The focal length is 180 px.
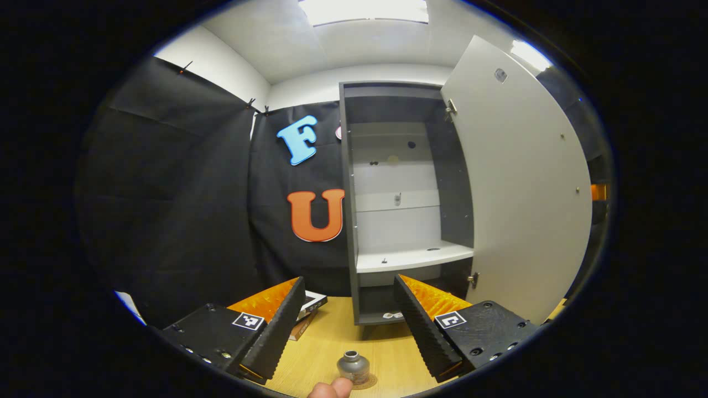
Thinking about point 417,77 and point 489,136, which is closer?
point 489,136

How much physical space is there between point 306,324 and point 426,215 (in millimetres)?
652

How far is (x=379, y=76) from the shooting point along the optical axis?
1.33 meters

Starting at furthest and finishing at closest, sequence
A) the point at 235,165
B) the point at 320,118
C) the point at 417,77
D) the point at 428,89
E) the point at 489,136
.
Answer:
1. the point at 417,77
2. the point at 320,118
3. the point at 235,165
4. the point at 428,89
5. the point at 489,136

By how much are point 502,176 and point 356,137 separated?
1.891 ft

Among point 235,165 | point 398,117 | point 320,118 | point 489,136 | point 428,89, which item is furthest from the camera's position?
point 320,118

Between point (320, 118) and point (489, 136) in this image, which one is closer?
point (489, 136)

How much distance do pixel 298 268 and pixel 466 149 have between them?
35.90 inches

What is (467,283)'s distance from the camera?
38.8 centimetres

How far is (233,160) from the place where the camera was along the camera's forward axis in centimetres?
77.6

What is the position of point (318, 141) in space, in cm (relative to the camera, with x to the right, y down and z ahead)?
(-18.8, -38.5, 93.5)

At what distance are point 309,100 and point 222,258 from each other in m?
1.60

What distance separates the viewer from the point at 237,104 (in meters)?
0.76

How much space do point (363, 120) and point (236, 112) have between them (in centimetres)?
78.6

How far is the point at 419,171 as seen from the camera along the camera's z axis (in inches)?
26.06

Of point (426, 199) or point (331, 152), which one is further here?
point (331, 152)

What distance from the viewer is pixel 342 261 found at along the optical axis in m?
0.80

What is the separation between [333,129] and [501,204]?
3.046ft

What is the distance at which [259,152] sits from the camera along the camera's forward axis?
0.92 metres

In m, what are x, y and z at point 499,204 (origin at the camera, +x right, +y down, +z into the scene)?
(0.324, 0.009, 0.289)

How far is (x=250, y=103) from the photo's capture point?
861 mm

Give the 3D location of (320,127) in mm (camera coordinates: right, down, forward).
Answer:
(-188, -493, 955)

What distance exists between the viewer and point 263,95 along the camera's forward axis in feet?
4.66
